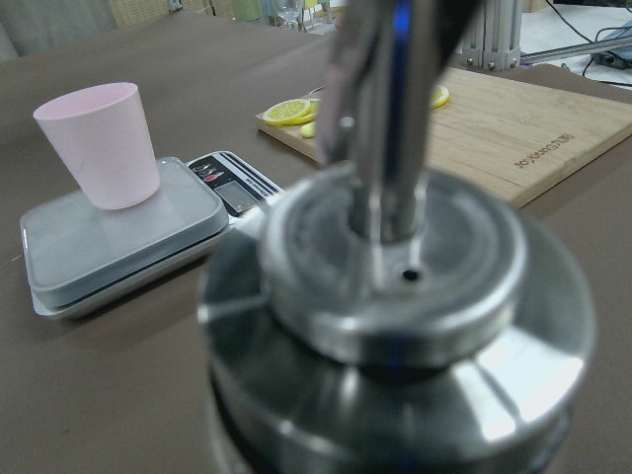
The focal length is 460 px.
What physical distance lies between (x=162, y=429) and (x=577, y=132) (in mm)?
394

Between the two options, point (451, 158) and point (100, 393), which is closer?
point (100, 393)

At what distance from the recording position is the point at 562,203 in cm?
34.6

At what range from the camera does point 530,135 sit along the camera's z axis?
1.330ft

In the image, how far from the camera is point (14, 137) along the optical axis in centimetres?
70.0

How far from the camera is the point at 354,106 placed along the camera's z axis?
98mm

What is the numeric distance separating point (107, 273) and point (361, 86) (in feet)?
0.918

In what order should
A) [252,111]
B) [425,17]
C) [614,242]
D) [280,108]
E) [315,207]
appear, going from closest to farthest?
1. [425,17]
2. [315,207]
3. [614,242]
4. [280,108]
5. [252,111]

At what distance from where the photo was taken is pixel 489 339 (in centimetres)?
9.5

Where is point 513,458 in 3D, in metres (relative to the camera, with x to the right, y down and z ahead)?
(0.039, 0.044, 0.090)

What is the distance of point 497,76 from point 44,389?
21.92 inches

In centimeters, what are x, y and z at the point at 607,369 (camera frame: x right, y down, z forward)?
(14.9, 6.9, 23.3)

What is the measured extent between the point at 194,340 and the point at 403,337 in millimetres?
234

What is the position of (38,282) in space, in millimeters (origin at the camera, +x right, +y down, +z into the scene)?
(-192, 33, 313)

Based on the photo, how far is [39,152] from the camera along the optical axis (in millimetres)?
628

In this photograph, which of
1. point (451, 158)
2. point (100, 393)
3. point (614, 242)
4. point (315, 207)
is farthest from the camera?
point (451, 158)

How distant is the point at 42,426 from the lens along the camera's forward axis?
0.263 meters

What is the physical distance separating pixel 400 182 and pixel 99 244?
0.302m

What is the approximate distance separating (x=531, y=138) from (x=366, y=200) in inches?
13.94

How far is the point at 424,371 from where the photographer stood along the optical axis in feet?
0.306

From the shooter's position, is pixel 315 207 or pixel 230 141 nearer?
pixel 315 207

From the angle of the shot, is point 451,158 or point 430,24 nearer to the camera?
point 430,24

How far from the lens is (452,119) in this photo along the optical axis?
454 millimetres
